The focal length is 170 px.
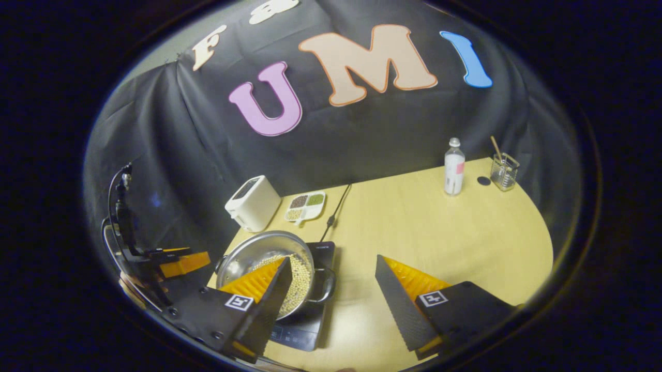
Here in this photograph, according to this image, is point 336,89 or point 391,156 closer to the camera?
point 336,89

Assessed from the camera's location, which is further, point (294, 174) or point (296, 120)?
point (294, 174)

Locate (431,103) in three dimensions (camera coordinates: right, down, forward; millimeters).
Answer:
(325, -323, 399)

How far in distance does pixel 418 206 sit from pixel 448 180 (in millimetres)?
132

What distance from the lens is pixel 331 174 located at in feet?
2.132

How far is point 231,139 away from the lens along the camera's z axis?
0.591 m

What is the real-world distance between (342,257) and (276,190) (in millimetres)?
491

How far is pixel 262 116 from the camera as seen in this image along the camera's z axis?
20.16 inches

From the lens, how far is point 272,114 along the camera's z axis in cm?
50.6

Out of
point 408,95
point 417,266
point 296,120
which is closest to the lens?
point 417,266

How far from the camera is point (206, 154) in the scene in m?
0.639

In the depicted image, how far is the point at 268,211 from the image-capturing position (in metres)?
0.644

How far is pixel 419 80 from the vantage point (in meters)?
0.357

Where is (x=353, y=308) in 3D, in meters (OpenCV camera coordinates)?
(0.046, 0.292, 0.272)

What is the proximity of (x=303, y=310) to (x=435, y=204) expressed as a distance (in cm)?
47.9

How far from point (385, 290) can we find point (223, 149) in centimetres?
80.7

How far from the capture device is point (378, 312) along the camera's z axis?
0.244 metres

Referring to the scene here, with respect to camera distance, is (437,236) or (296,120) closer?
(437,236)

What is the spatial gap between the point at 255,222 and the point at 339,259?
368mm

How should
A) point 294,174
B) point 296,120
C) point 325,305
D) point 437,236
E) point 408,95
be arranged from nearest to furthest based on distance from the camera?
point 325,305, point 437,236, point 408,95, point 296,120, point 294,174

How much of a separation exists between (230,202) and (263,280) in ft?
1.927

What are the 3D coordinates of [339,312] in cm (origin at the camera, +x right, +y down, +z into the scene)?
(1.6, 30.6, 27.1)

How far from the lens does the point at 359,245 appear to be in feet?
1.378
